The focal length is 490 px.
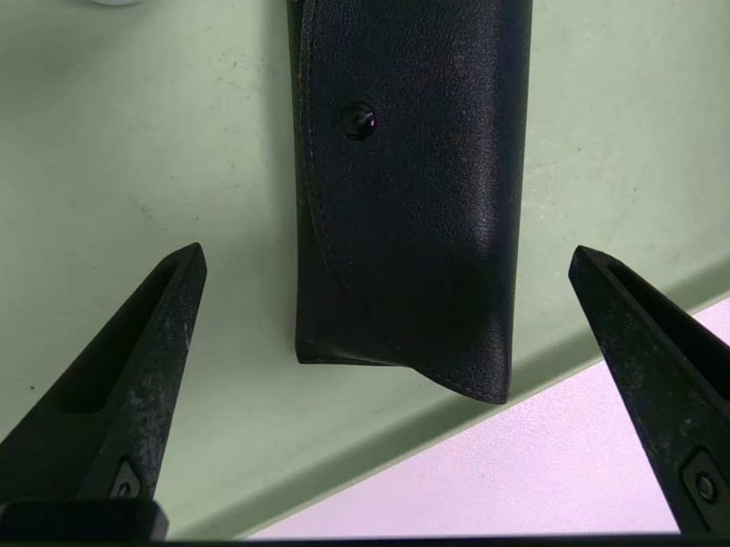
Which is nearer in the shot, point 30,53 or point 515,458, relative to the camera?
point 30,53

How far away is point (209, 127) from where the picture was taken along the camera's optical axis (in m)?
0.16

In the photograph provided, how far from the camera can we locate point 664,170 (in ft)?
0.60

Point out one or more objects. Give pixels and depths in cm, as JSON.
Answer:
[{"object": "pale green tray", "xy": [19, 189], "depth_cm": 16.2}]

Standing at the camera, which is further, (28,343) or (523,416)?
(523,416)

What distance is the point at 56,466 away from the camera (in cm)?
6.3

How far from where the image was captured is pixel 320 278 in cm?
15.5

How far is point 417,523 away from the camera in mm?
205

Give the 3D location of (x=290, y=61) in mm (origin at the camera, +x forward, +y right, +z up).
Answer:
(160, -24, 69)

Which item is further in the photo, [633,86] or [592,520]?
[592,520]

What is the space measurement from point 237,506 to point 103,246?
4.45 inches

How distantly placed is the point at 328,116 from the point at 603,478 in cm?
18.7

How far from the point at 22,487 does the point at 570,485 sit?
20.7 centimetres

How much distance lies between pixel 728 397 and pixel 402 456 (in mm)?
125

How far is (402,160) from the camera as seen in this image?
0.14 metres

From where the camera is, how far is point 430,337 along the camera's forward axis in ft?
0.49

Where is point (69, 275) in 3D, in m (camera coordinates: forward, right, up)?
(0.170, -0.105, -0.001)

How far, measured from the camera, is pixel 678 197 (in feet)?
0.61
